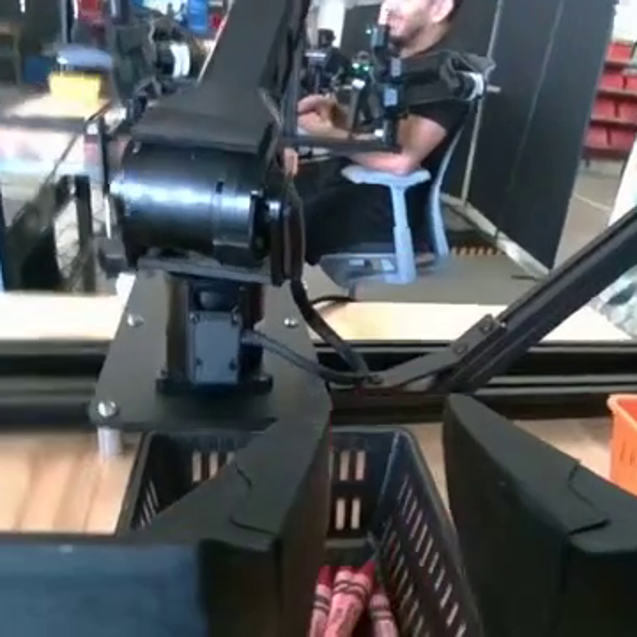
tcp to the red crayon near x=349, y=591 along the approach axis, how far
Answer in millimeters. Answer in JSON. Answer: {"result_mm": 74}
